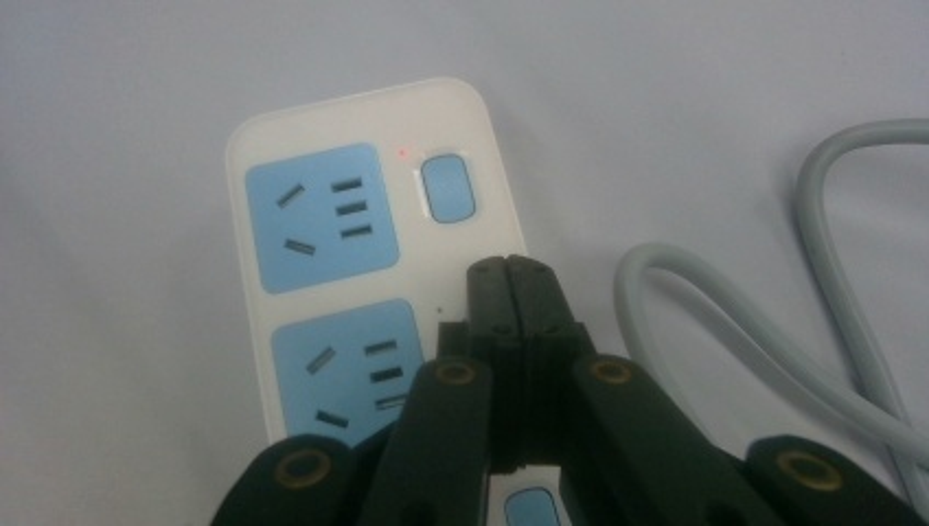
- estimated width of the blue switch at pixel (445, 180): 0.4 inches
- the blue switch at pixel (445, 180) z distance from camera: 4.8 inches
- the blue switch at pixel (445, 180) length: 0.7 inches
